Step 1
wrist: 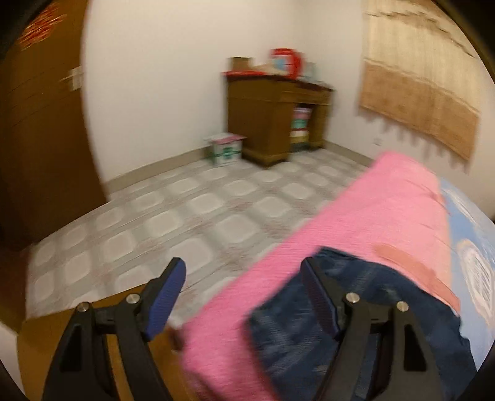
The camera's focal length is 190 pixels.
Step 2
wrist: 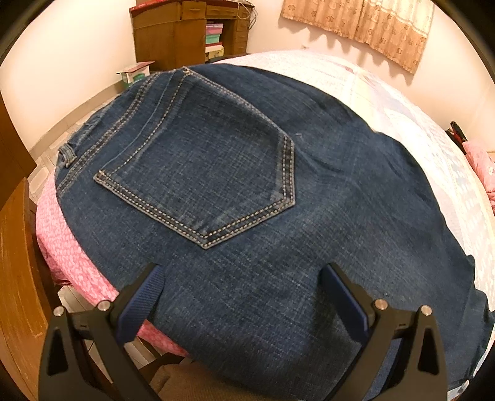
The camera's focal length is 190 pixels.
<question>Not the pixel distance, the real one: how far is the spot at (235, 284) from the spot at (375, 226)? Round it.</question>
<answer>about 12 cm</answer>
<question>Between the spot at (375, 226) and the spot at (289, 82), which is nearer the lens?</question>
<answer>the spot at (375, 226)</answer>
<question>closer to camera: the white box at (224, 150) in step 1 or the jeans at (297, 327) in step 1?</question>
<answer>the jeans</answer>
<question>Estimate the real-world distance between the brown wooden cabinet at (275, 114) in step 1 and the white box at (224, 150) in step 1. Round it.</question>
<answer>about 52 cm</answer>
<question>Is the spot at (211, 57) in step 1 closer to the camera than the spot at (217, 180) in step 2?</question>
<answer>no</answer>
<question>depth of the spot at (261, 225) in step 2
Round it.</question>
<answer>about 13 cm</answer>
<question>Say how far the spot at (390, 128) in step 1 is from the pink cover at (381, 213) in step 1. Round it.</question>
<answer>about 196 cm</answer>
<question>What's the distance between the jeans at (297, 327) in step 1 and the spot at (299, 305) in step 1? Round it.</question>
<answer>about 3 cm</answer>
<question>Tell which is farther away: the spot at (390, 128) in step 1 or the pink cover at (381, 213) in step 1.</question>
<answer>the spot at (390, 128) in step 1</answer>
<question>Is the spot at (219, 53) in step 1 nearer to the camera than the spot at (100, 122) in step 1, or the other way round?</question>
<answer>the spot at (100, 122) in step 1</answer>
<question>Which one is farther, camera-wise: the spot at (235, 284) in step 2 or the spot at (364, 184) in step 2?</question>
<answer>the spot at (364, 184) in step 2</answer>
